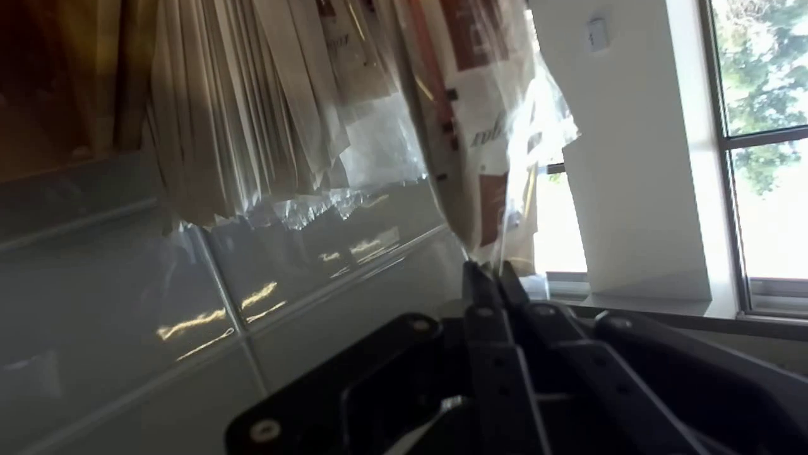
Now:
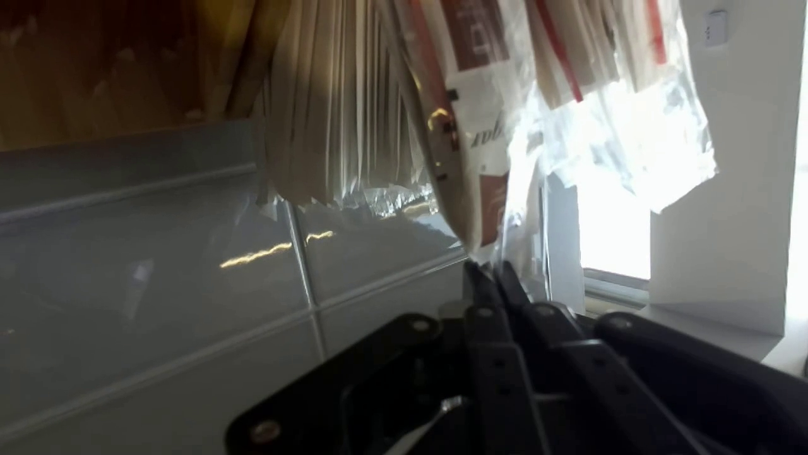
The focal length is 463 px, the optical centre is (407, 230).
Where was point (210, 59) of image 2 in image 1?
[86, 90]
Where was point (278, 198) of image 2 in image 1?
[183, 224]
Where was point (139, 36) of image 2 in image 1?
[9, 78]
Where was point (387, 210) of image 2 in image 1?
[300, 223]
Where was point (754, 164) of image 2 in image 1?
[654, 149]
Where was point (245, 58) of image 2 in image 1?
[121, 85]
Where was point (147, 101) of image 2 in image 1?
[26, 143]
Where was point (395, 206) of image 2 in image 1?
[308, 218]
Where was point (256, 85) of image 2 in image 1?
[140, 112]
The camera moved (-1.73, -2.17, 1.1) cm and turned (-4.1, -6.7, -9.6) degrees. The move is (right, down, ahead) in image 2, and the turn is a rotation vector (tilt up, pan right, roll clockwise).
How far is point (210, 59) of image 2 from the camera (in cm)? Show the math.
In image 1: (86, 90)
Lens distortion: small
With the camera's turn undone = (86, 90) rotated by (4.1, 6.7, 9.6) degrees = (181, 18)
Parallax in y = 18 − 59 = -41 px
Pixels from centre = 18 − 230 = -212 px
Depth = (focal length × move down − pixels from centre × move ahead) / parallax = (463 × (-2.17) − (-212) × 1.1) / (-41) = (-1004.71 − (-233.2)) / (-41) = -771.51 / (-41) = 18.8 cm
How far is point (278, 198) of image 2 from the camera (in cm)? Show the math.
In image 1: (183, 224)
Lens distortion: small
With the camera's turn undone = (183, 224) rotated by (4.1, 6.7, 9.6) degrees = (252, 161)
Parallax in y = 161 − 198 = -37 px
Pixels from centre = 161 − 230 = -69 px
Depth = (focal length × move down − pixels from centre × move ahead) / parallax = (463 × (-2.17) − (-69) × 1.1) / (-37) = (-1004.71 − (-75.9)) / (-37) = -928.81 / (-37) = 25.1 cm
